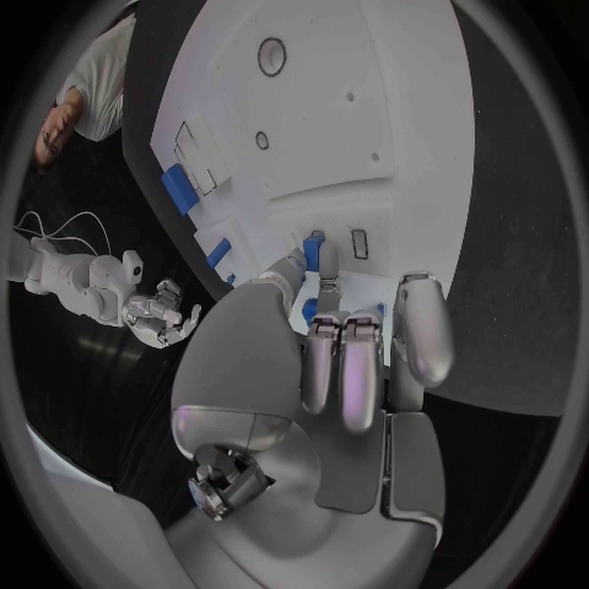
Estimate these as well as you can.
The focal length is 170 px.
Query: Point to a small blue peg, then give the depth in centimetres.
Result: 313,252, 13.2 cm
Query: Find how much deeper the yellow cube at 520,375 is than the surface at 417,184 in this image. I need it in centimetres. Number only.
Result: not in this picture
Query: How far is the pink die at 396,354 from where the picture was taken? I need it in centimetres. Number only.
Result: no pink die in this image
